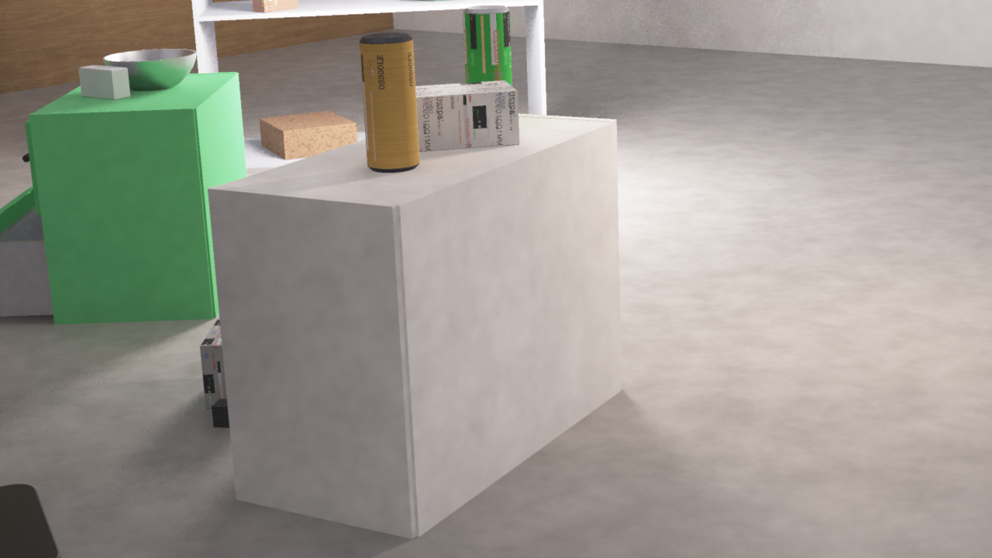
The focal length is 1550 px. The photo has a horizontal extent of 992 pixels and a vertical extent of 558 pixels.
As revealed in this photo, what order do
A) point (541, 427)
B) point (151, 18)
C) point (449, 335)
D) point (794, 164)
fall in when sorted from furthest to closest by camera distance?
point (151, 18) > point (794, 164) > point (541, 427) > point (449, 335)

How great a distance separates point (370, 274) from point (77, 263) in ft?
2.952

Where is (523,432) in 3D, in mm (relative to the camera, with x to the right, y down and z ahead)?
(29, 164, 1657)

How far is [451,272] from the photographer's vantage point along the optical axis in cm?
149.3

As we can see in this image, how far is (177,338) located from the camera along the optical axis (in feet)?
7.001

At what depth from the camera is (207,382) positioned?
6.064 feet

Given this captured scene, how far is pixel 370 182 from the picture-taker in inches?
59.27

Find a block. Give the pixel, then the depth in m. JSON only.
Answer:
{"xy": [104, 82], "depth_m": 2.241}

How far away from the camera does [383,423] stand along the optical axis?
1.470 meters

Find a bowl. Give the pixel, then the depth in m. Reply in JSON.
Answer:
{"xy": [154, 70], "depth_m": 2.269}

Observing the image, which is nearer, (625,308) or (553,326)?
(553,326)

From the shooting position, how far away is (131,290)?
2204 mm

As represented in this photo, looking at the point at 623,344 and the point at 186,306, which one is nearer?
the point at 623,344

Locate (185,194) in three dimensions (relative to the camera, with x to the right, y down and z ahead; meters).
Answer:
(-0.435, -0.118, 2.165)

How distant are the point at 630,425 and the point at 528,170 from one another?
0.337 m

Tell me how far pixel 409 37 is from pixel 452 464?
42.4 cm

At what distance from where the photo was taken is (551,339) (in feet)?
5.545

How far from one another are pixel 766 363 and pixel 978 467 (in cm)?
38.3

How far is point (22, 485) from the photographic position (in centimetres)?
162.9
